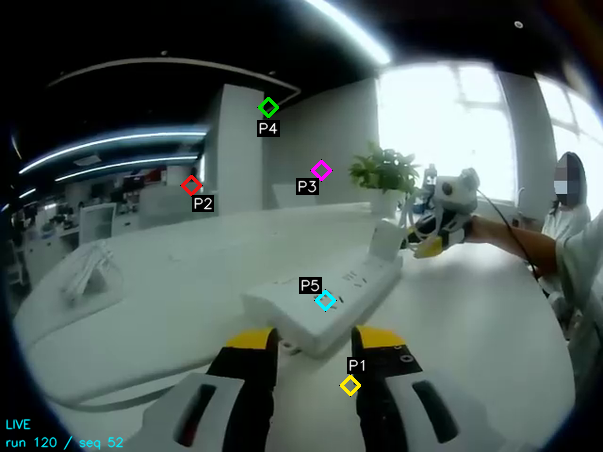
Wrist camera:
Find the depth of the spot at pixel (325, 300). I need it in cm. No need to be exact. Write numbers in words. sixteen centimetres
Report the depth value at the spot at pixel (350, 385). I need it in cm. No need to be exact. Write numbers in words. ten centimetres
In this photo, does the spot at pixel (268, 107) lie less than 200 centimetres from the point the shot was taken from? no
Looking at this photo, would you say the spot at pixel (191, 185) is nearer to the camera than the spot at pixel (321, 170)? yes
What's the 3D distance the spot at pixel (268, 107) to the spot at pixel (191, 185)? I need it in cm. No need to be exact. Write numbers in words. three hundred twenty-eight centimetres
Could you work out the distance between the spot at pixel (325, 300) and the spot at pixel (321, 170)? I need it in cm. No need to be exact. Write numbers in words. two hundred ninety-five centimetres
